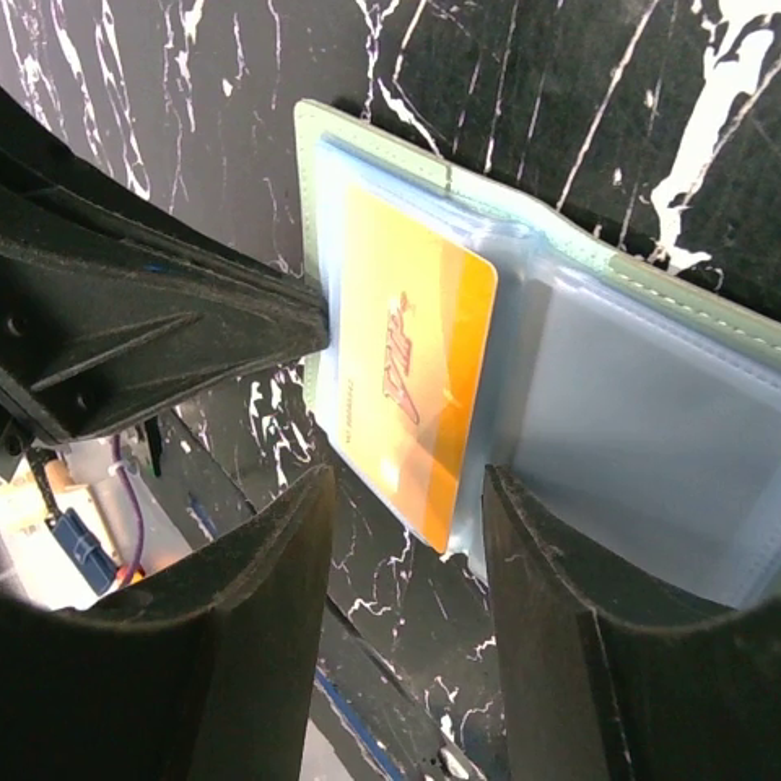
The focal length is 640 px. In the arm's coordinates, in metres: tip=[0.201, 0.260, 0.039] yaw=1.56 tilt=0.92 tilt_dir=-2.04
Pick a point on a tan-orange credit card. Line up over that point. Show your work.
Tan-orange credit card: at (418, 293)
Going straight down, the gripper lands at: (449, 460)
Gap right in the picture ≈ -0.012 m
Gap up in the picture ≈ 0.039 m
Picture right, in the arm's axes = (cos(yaw), sin(yaw)) = (cos(1.56), sin(1.56)) = (0.011, 1.000)
Picture up, in the arm's axes = (-sin(yaw), cos(yaw)) = (-1.000, 0.011)
Move = gap right × picture right + gap up × picture up = -0.012 × (0.011, 1.000) + 0.039 × (-1.000, 0.011) = (-0.039, -0.012) m
Target = tip + move = (0.201, 0.260) + (-0.039, -0.012) = (0.162, 0.248) m
Distance to move = √((-0.039)² + (-0.012)²) = 0.041 m
Lined up before the move (within 0.02 m)? 0.041 ≥ 0.02, so no
